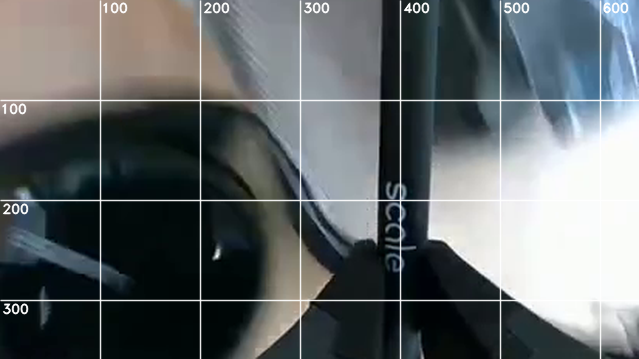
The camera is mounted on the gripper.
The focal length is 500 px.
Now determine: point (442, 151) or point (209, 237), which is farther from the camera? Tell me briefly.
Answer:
From the camera's viewpoint, the farther of point (442, 151) and point (209, 237) is point (442, 151).
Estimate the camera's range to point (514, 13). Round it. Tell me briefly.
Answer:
In camera coordinates, point (514, 13) has a depth of 0.18 m.
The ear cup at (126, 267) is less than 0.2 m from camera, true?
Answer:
Yes.
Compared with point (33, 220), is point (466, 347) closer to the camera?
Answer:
Yes.
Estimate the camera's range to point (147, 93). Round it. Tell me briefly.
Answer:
Point (147, 93) appears at a camera distance of 0.15 m.
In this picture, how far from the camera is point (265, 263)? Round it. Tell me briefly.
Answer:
Point (265, 263) appears at a camera distance of 0.16 m.
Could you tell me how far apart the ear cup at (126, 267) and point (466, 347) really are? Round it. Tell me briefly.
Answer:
The distance from the ear cup at (126, 267) to point (466, 347) is 0.11 m.
